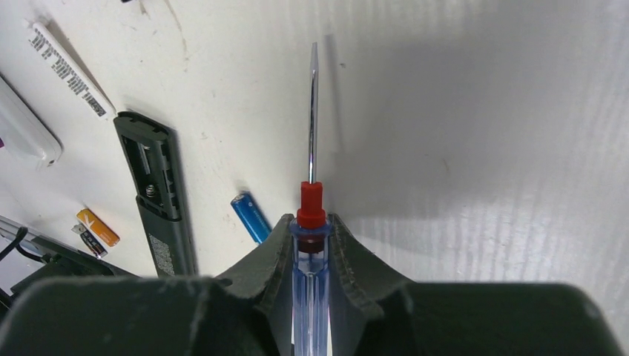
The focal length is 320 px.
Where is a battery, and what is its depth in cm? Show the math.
Position in the image: (93, 248)
Endpoints: (75, 225), (103, 256)
Span in pixels = √((103 - 75)² + (256 - 225)²) = 42 px
Actual span ≈ 4.2 cm
Depth = focal length × actual span / span in pixels = 320 × 4.2 / 42 = 32.0 cm
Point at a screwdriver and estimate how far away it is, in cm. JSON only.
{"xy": [311, 228], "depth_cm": 11.8}
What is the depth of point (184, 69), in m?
0.14
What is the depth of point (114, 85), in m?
0.18
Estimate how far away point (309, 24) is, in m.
0.11
